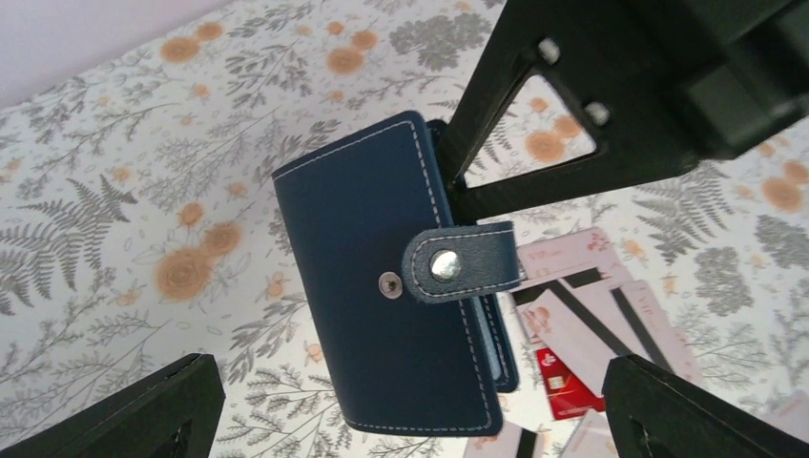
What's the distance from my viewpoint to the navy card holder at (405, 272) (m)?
Looks like 0.119 m.
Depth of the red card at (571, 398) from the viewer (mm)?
It's 322 mm away.
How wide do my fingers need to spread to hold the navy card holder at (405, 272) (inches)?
That'd be about 3.0 in.
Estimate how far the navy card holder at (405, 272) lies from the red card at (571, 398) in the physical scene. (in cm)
Straight line: 26.9 cm.
